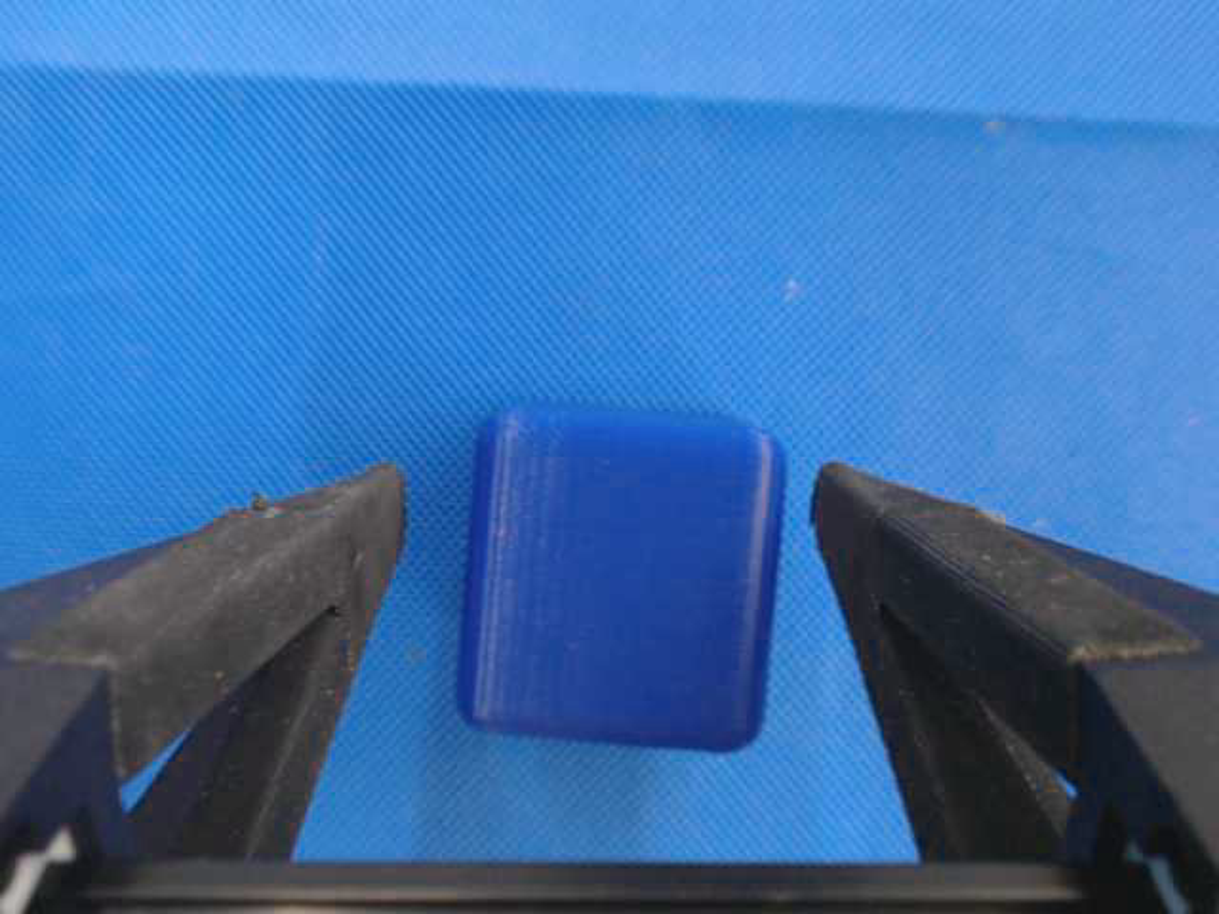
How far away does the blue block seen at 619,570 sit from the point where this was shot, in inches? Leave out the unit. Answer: 5
